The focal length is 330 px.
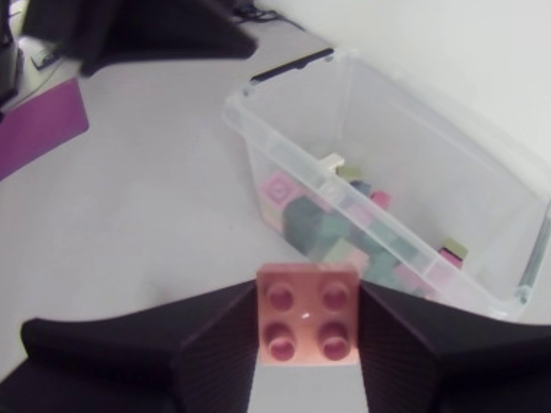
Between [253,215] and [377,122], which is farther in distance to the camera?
[253,215]

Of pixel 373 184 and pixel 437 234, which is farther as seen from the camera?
pixel 373 184

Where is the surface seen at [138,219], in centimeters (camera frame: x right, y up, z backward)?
(-17.9, -1.7, -40.5)

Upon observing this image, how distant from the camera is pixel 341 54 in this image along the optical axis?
32.9cm

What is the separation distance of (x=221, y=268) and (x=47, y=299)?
23.4 centimetres

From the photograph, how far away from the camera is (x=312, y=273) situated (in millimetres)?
95

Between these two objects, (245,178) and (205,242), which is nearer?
(205,242)

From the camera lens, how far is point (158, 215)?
409 millimetres

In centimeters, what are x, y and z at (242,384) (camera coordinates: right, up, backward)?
(-1.0, -4.8, -7.9)

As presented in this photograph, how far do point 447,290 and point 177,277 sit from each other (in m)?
0.283

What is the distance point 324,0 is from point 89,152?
24.03 inches

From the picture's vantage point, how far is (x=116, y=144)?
49.1 centimetres

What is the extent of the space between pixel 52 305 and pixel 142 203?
18.3cm

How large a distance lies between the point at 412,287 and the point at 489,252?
0.144m

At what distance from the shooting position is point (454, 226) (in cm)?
35.4

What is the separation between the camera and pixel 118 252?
37.4cm

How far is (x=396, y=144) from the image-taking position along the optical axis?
0.359 m

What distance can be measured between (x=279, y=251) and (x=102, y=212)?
0.249 meters

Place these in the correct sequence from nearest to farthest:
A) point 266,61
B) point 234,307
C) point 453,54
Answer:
point 234,307
point 453,54
point 266,61

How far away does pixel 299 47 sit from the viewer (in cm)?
70.5

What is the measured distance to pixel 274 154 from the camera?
0.789 feet

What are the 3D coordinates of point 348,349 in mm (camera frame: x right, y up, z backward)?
(21, -44, -92)

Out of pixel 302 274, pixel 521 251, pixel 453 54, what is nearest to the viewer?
pixel 302 274
